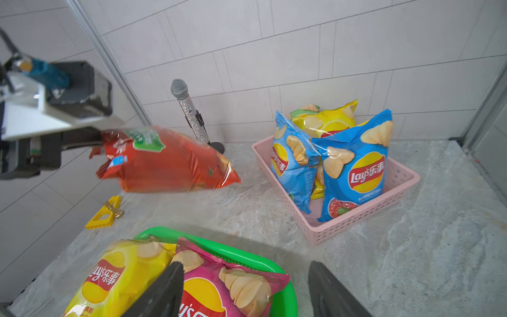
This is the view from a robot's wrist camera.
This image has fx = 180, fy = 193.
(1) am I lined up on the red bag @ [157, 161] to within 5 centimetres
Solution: no
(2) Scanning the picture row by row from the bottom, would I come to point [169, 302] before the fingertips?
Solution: yes
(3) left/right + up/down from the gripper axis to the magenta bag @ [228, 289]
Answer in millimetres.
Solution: left by 27 millimetres; down by 171 millimetres
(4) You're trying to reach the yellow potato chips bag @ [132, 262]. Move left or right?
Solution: left
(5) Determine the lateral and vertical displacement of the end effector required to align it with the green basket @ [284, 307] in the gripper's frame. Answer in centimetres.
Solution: right by 5.8 centimetres; down by 21.7 centimetres
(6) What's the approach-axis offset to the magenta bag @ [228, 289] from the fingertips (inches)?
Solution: around 3.6 inches
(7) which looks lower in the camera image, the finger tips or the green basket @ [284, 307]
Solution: the green basket @ [284, 307]
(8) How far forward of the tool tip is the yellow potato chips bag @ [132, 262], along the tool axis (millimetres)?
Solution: around 130 millimetres
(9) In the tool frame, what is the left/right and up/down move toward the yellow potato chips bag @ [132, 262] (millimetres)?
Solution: left by 186 millimetres; down by 169 millimetres
